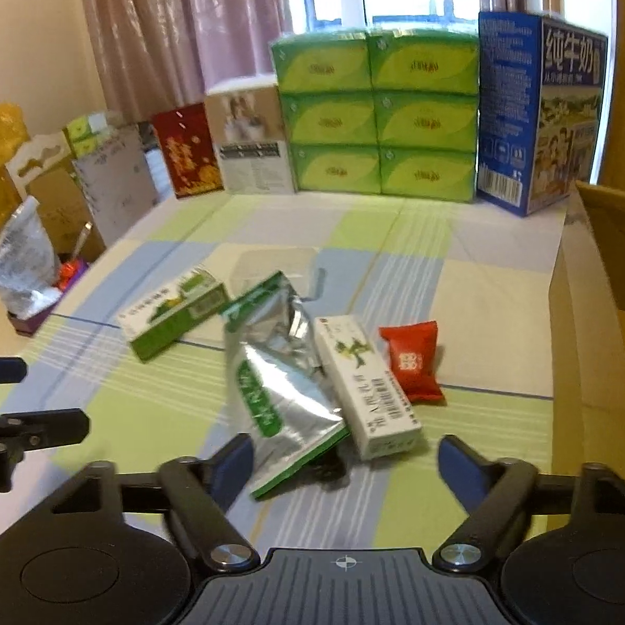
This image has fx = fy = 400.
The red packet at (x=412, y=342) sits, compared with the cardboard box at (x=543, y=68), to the left in the photo.
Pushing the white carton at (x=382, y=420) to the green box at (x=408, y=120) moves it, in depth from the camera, farther
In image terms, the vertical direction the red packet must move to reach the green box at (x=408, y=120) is up.
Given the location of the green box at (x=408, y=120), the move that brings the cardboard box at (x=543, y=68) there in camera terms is 15 cm to the left, 3 cm down and 11 cm forward.
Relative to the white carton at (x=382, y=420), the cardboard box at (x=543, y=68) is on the right in the image.
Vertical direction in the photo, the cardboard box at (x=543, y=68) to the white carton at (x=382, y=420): down.
